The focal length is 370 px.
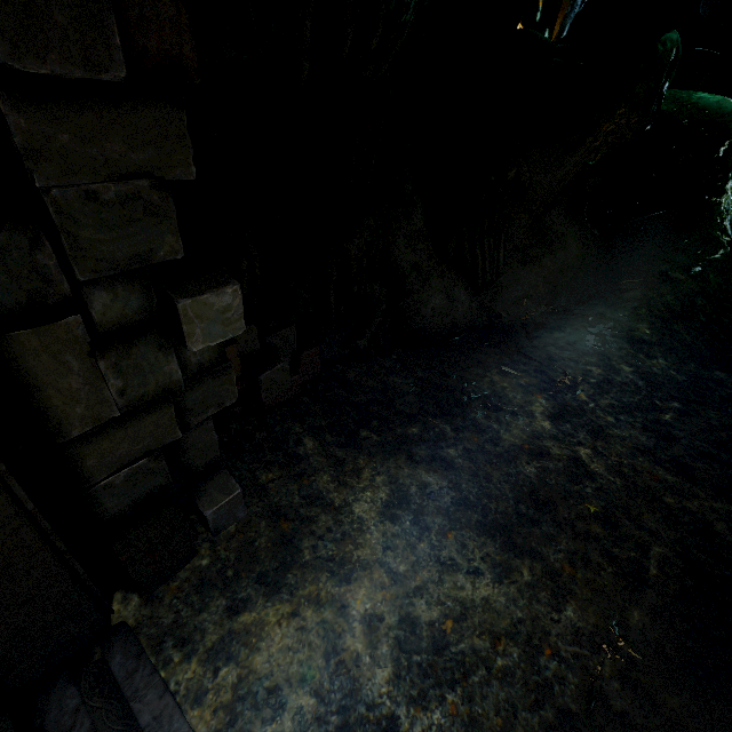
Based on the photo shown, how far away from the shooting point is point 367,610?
8.34 feet

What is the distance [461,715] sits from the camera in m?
2.12

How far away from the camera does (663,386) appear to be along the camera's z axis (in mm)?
5219

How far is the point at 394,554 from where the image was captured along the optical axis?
2.87 metres

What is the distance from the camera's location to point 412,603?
2.59m

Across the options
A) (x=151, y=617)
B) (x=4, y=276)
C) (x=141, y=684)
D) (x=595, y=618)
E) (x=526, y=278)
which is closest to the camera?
(x=4, y=276)

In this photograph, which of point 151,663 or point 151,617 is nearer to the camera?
point 151,663

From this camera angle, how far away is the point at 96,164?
147cm

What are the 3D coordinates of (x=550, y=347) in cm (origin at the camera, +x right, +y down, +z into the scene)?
(313, -32, 620)

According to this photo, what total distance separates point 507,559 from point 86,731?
279cm

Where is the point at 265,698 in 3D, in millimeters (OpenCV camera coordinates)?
(-591, 1961, 2160)

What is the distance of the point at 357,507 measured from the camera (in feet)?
10.6

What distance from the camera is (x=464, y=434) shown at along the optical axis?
13.5 feet

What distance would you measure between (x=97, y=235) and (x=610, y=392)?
574cm

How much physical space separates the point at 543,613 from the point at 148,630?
2659mm

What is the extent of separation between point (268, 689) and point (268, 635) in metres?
0.28

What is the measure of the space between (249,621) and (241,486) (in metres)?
0.97

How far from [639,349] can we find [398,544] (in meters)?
5.76

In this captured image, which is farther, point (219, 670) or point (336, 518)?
point (336, 518)

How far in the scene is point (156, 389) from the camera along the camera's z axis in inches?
83.0

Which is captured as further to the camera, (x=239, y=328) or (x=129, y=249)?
(x=239, y=328)

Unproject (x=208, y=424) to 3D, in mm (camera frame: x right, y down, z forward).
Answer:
(-1161, 435, 2701)

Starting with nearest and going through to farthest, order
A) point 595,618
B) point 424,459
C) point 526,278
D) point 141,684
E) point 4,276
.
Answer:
point 4,276 < point 141,684 < point 595,618 < point 424,459 < point 526,278
